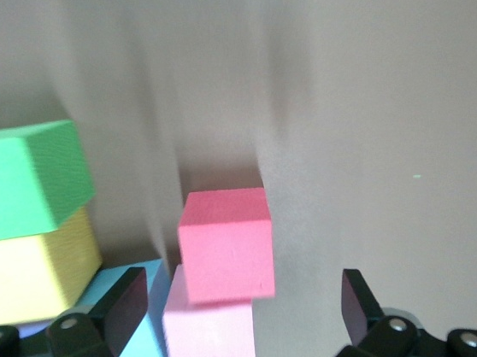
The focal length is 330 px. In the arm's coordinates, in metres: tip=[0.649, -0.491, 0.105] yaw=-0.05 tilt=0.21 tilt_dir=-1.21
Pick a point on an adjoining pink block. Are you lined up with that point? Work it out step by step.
Adjoining pink block: at (209, 330)
Spot straight below the gripper: (242, 251)
Error right in the picture ≈ -0.023 m
Error up in the picture ≈ -0.060 m
Picture right, in the arm's axes = (cos(yaw), sin(yaw)) = (cos(-0.05), sin(-0.05)) = (0.999, -0.050)
Picture up, in the arm's axes = (-sin(yaw), cos(yaw)) = (0.050, 0.999)
Move = error right · picture right + error up · picture up = -0.023 · (0.999, -0.050) + (-0.060) · (0.050, 0.999) = (-0.026, -0.059) m
New position = tip + move = (0.649, -0.491) + (-0.026, -0.059) = (0.623, -0.550) m
Distance to move = √((-0.026)² + (-0.059)²) = 0.064 m
Lined up (within 0.02 m)? 0.064 ≥ 0.02, so no
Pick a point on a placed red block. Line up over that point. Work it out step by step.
Placed red block: at (226, 245)
Spot straight below the gripper: (242, 251)
Error right in the picture ≈ -0.009 m
Error up in the picture ≈ 0.004 m
Picture right, in the arm's axes = (cos(yaw), sin(yaw)) = (cos(-0.05), sin(-0.05)) = (0.999, -0.050)
Picture up, in the arm's axes = (-sin(yaw), cos(yaw)) = (0.050, 0.999)
Move = error right · picture right + error up · picture up = -0.009 · (0.999, -0.050) + 0.004 · (0.050, 0.999) = (-0.009, 0.004) m
New position = tip + move = (0.649, -0.491) + (-0.009, 0.004) = (0.640, -0.487) m
Distance to move = √((-0.009)² + 0.004²) = 0.010 m
Lined up already (within 0.02 m)? 0.010 < 0.02, so yes
